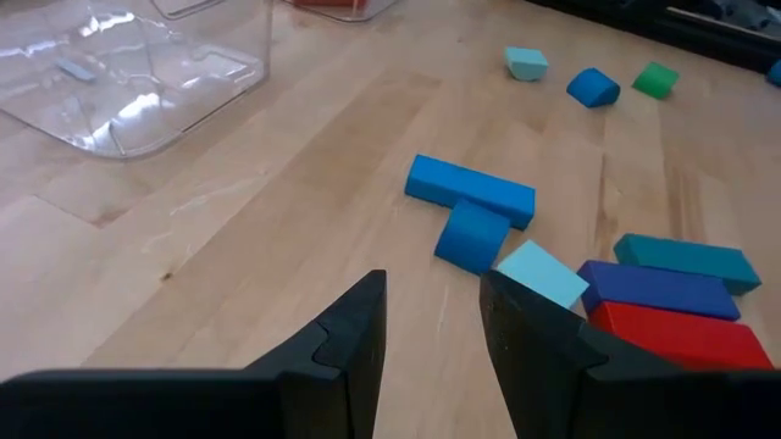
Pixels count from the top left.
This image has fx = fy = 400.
Before grasping the blue bar, does the gripper need to go left? Answer yes or no.
=> no
What's the left-right separation from the fingertips to the light-blue cube? Round it.
=> Should be 6cm right.
